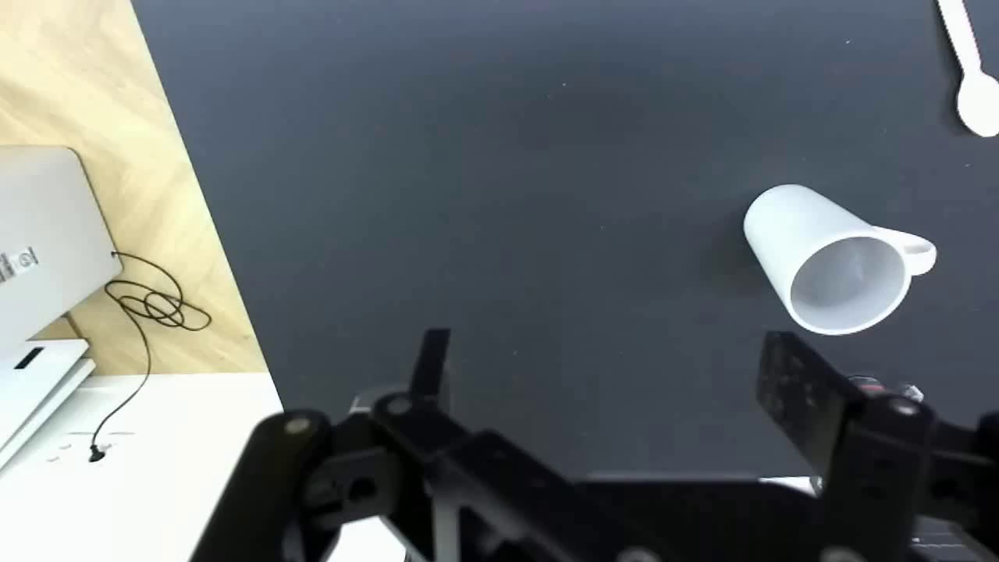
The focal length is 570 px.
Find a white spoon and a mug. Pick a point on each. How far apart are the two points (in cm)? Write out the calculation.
White spoon: pixel (972, 118), depth ≈ 46.8 cm
Mug: pixel (840, 264), depth ≈ 48.3 cm
Difference across the image ≈ 15.5 cm
Depth difference = 48.3 - 46.8 = 1.5 cm
Total distance = sqrt(difference across the image^2 + depth difference^2) = sqrt(15.5^2 + 1.5^2) = 15.6 cm
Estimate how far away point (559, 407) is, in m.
0.664
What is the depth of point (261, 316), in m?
0.632
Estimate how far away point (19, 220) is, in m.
1.312
